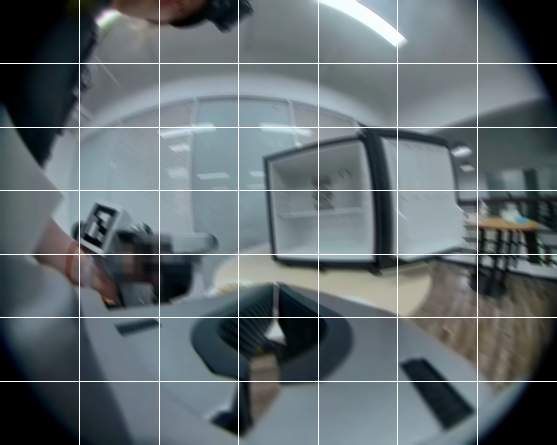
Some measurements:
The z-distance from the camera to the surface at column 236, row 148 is 1.197 meters.
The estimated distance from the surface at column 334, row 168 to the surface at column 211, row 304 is 0.689 meters.
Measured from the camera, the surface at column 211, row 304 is 0.065 meters away.
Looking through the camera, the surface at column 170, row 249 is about 0.140 meters away.
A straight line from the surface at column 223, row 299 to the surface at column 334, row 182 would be 0.680 meters long.
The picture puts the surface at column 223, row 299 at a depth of 0.073 meters.
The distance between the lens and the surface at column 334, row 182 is 0.620 meters.
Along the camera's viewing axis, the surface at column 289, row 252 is 0.576 meters out.
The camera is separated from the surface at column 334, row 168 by 0.593 meters.
